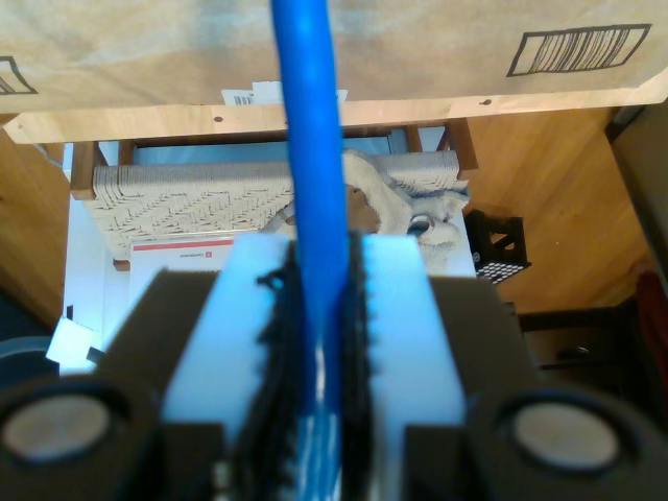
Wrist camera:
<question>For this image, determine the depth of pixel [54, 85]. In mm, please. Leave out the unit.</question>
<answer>356</answer>
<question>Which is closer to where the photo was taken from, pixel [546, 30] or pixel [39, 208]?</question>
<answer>pixel [546, 30]</answer>
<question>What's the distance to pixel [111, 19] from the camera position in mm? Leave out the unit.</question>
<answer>321</answer>
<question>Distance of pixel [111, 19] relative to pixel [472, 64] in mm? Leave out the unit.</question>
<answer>200</answer>
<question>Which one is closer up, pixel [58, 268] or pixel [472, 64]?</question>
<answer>pixel [472, 64]</answer>
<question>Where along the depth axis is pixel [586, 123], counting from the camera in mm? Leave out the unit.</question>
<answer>1892</answer>
